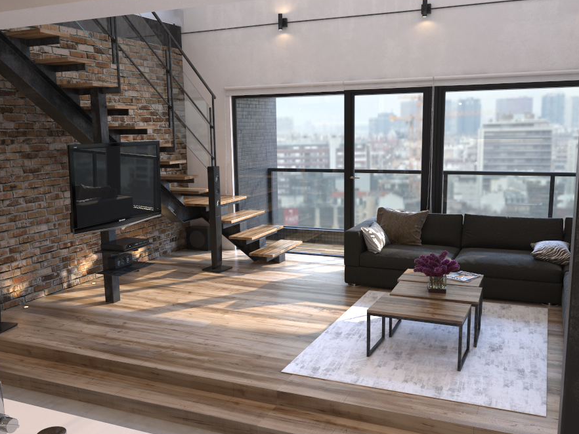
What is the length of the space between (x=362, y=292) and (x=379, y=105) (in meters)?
2.36

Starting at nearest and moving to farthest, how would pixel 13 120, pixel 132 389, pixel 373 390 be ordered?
pixel 373 390 < pixel 132 389 < pixel 13 120

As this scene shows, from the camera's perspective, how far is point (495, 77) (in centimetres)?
622

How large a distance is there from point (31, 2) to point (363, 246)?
3.97 meters

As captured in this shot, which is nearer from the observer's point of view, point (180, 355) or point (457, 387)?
point (457, 387)

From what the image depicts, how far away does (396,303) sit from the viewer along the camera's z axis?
13.8 feet

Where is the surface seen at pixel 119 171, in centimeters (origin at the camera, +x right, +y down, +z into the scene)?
(-155, -41, 530)

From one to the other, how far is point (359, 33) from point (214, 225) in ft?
9.09

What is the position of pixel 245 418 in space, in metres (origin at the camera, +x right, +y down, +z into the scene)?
(-0.27, 1.22, 3.48)

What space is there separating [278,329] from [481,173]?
320 centimetres

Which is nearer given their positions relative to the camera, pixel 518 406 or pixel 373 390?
pixel 518 406

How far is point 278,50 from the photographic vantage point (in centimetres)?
720

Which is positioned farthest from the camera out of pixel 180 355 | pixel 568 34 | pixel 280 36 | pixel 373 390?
pixel 280 36

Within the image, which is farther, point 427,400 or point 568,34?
point 568,34

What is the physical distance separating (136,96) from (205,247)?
216 centimetres

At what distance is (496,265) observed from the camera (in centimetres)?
536

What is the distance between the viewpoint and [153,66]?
5.68m

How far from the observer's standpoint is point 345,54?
688 cm

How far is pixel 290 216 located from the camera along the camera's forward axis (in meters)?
7.54

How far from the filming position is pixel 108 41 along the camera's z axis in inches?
200

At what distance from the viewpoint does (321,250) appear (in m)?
7.44

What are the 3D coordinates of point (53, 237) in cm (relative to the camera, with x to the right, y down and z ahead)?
(-238, 21, 586)

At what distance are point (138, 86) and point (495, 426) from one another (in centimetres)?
418
